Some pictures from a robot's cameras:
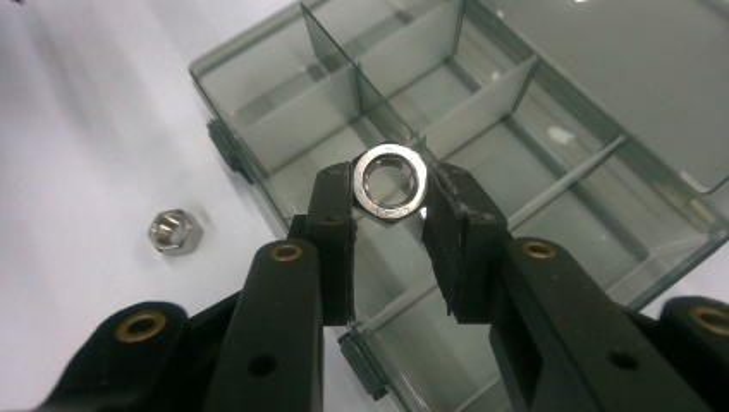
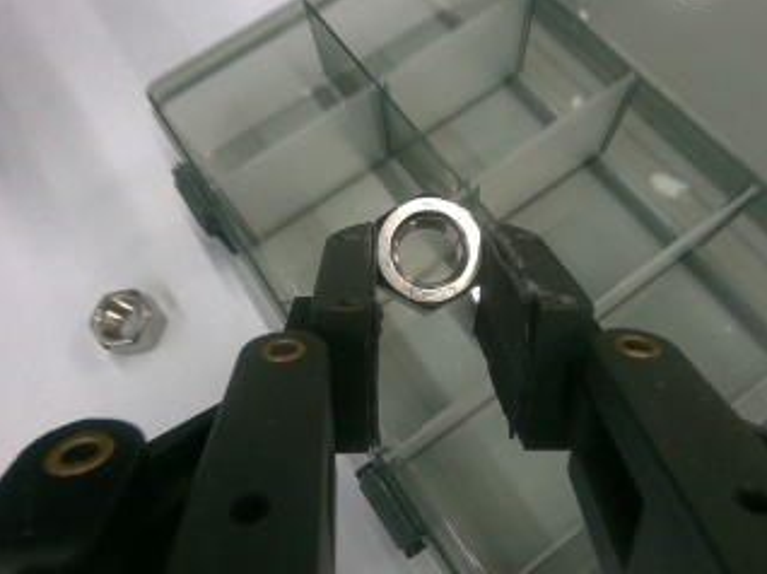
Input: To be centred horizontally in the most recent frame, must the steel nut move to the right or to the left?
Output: right
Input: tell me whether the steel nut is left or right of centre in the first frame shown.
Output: left
